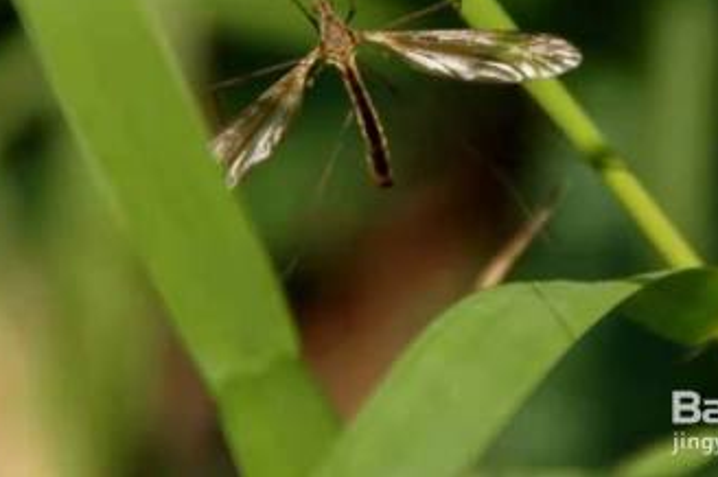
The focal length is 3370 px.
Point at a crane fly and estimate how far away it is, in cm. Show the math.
Pixel: (349, 40)
Endpoints: (213, 141), (576, 49)
Apparent size = √((576 - 213)² + (141 - 49)²) = 374 px
Physical size ≈ 3.2 cm
Distance from the camera = focal length · physical size / apparent size = 3370 · 3.2 / 374 = 28.8 cm
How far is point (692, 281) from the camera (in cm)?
26.2
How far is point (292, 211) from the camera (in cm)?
33.4
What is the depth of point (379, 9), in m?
0.307
